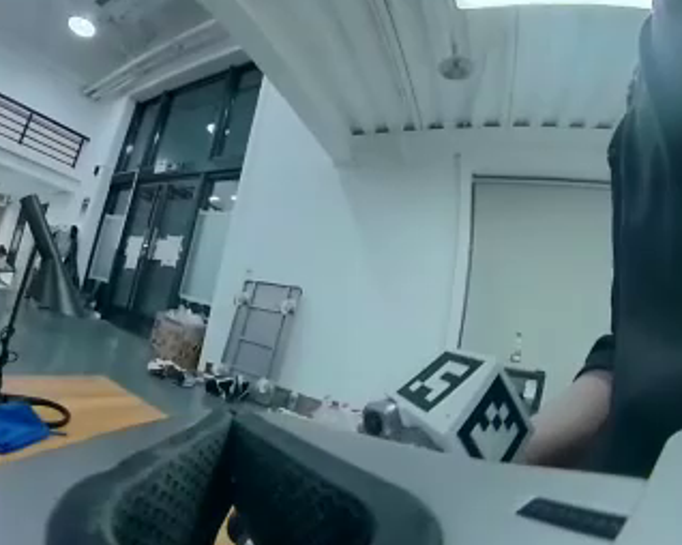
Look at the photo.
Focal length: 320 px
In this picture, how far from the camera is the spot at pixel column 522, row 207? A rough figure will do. approximately 2.8 metres
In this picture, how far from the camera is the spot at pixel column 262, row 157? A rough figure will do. approximately 3.4 metres
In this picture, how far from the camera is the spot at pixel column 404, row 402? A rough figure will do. approximately 0.2 metres
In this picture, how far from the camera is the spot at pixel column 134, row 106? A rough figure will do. approximately 4.4 metres
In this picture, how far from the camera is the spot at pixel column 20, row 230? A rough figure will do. approximately 3.6 metres
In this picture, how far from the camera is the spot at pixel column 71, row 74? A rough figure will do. approximately 3.7 metres
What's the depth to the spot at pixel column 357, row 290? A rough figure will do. approximately 2.9 metres
